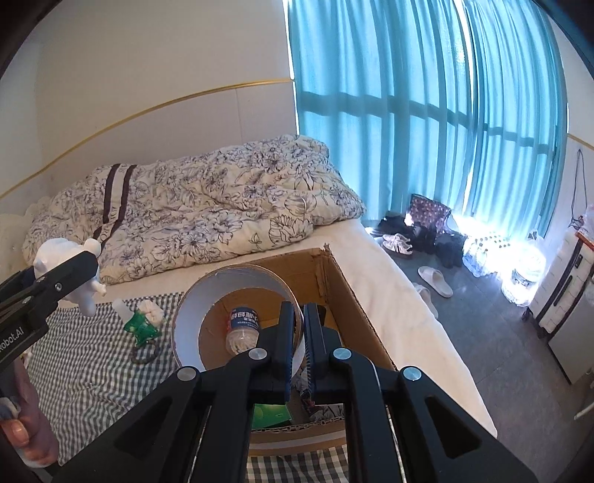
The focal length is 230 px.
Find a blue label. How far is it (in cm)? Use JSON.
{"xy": [242, 317], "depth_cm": 39.5}
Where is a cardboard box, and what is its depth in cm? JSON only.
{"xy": [312, 274], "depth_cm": 41.3}
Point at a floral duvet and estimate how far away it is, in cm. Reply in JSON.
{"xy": [232, 201], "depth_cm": 74.4}
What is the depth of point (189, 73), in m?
0.917
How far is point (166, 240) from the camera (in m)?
0.641
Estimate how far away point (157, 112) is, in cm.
99.0
